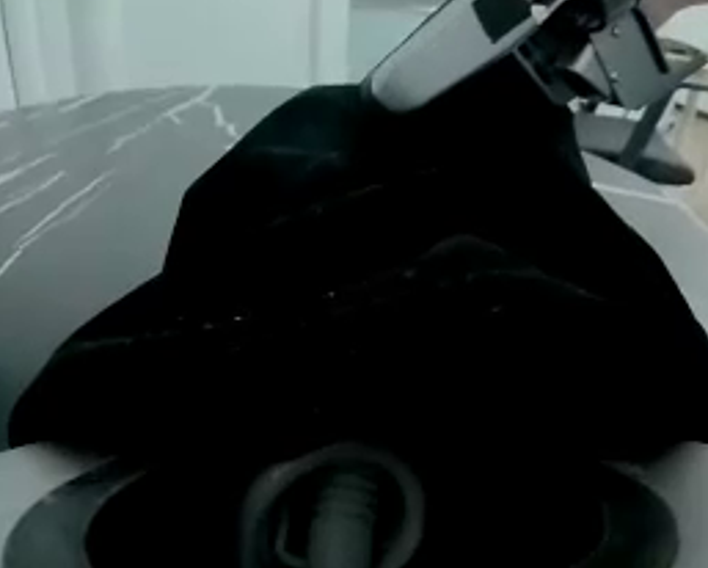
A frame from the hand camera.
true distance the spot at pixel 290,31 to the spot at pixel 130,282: 95.1 cm
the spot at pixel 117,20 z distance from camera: 51.8 cm
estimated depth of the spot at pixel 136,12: 63.2 cm
